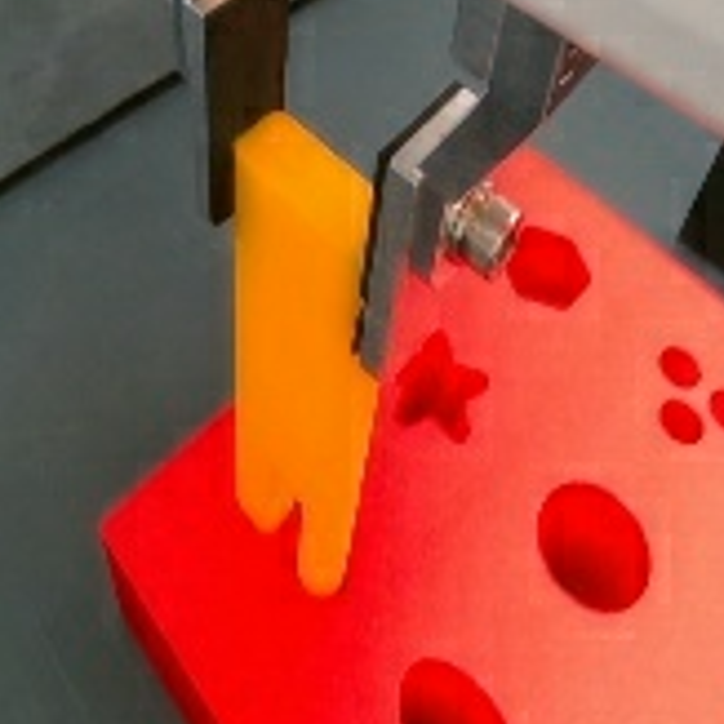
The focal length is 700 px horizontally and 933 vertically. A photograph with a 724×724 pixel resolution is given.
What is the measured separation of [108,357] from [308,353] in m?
0.18

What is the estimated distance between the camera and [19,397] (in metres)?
0.29

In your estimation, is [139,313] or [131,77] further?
[131,77]

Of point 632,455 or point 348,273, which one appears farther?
point 632,455

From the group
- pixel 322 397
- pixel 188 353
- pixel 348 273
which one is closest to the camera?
pixel 348 273

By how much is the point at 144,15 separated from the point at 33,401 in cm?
19.6

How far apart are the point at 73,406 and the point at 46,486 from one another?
0.03 meters

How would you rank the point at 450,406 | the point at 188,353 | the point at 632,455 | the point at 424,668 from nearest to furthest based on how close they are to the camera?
the point at 424,668 < the point at 632,455 < the point at 450,406 < the point at 188,353

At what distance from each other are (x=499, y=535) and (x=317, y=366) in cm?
9.9

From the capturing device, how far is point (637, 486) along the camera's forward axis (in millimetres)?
248

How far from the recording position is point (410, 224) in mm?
117

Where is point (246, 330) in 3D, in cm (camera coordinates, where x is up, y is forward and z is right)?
(0.6, 17.2, -2.9)

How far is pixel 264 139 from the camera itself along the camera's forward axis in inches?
5.81

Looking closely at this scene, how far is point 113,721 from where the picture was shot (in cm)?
23.1

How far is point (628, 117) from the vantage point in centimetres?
44.2

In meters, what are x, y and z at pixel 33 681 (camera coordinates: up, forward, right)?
(-0.086, 0.234, -0.118)

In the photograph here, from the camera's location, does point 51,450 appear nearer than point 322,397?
No

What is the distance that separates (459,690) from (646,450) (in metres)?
0.10

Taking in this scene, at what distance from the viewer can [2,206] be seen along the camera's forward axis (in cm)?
34.9

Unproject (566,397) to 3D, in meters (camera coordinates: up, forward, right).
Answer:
(-0.010, 0.263, 0.073)

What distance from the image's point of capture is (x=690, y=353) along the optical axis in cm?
28.1

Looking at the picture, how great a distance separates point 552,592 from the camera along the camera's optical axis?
0.734ft

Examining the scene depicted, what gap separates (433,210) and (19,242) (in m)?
0.29
